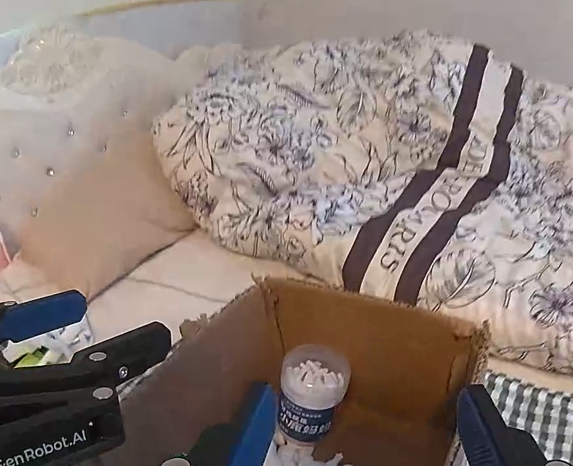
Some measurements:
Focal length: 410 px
From this vantage point, how far off is point (398, 435)? A rough figure will do.
Answer: around 36 centimetres
Tell me: point (494, 451) or point (85, 103), which is nearer the camera?
Answer: point (494, 451)
Is point (117, 49) further away from the camera than point (137, 155)?
Answer: yep
Would point (57, 402) be more than 7 centimetres from the camera in this shot?
Answer: yep
